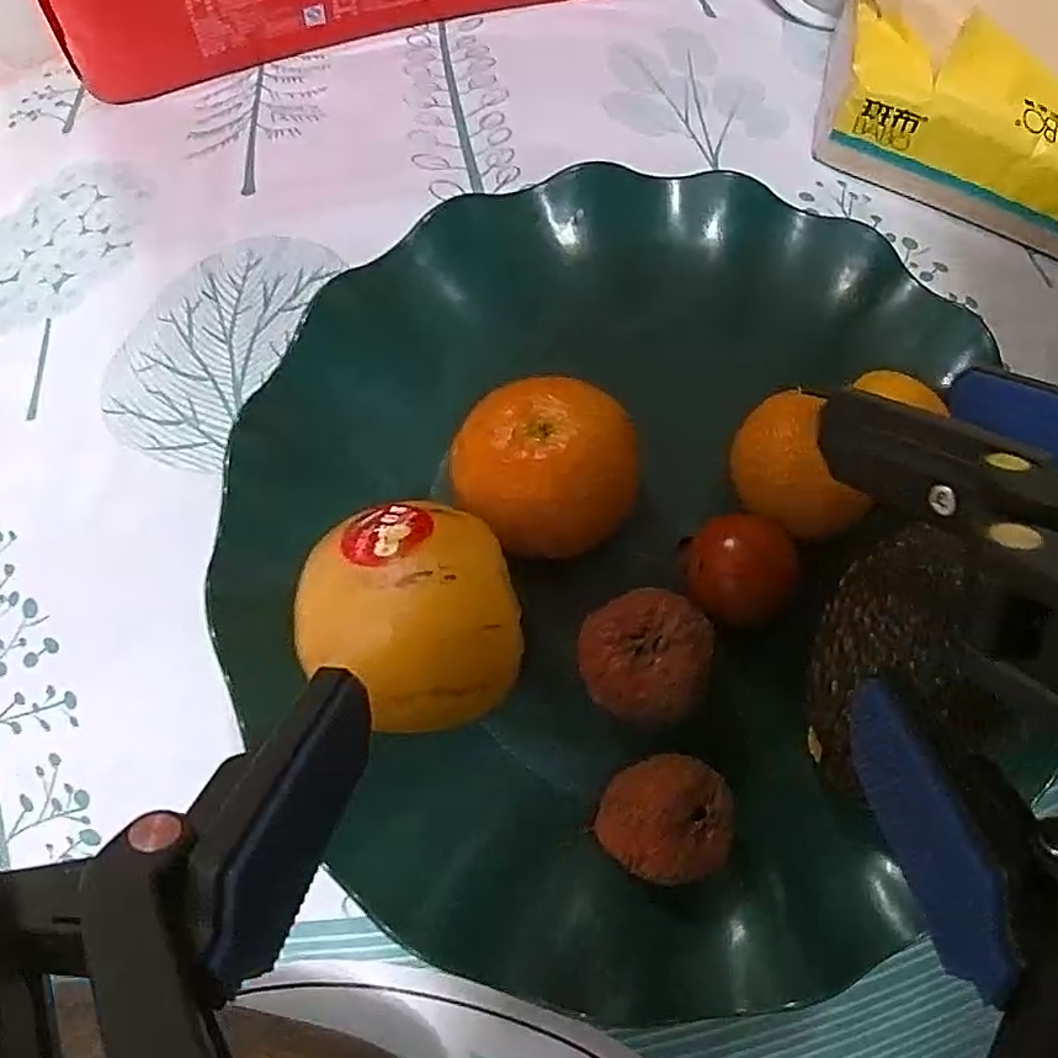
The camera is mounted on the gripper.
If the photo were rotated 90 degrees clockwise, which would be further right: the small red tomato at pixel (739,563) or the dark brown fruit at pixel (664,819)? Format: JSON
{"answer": "the small red tomato"}
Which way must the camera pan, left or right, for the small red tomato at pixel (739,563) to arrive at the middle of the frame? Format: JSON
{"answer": "right"}
